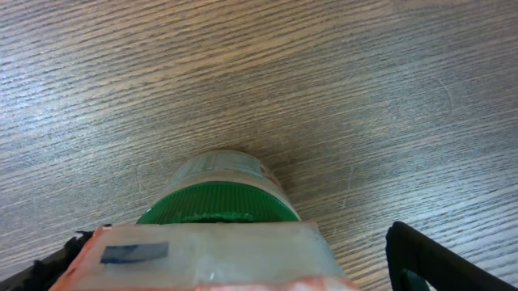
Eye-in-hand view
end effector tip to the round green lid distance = 1.1 inches
